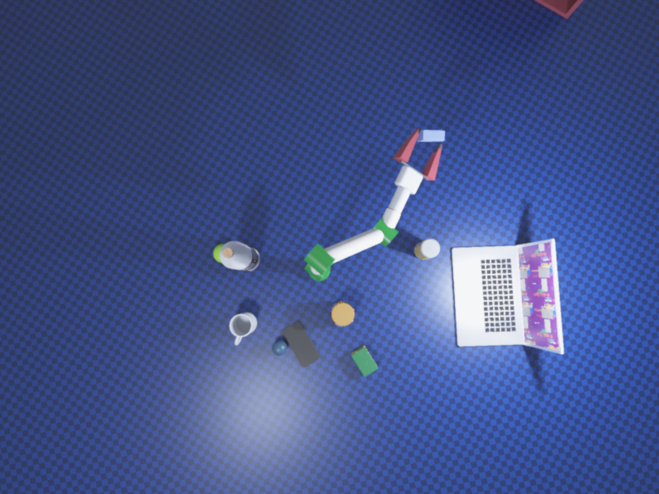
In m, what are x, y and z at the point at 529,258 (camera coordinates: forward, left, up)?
(1.476, -0.694, -0.041)

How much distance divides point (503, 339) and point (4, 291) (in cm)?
183.8

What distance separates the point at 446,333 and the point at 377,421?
398 mm

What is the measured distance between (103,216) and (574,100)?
6.024 feet

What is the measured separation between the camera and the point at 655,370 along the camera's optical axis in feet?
5.013

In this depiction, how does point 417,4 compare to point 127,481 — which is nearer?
point 127,481

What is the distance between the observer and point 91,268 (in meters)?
1.577

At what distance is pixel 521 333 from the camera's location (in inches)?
60.29

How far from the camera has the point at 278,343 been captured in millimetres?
1501

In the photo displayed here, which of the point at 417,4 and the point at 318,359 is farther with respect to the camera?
the point at 417,4

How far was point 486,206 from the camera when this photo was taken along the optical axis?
5.202ft

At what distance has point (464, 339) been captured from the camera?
1.531 m

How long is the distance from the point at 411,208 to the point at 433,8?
2.610 ft

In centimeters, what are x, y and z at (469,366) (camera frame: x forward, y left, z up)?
(153.4, -50.4, -43.3)

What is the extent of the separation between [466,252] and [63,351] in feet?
4.986

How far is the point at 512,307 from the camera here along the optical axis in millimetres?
1539

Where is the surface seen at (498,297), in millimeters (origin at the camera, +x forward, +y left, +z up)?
(1542, -614, -184)

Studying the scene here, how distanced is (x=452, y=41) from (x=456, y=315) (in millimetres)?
1049

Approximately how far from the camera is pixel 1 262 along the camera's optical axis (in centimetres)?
158.2

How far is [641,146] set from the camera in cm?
160.1
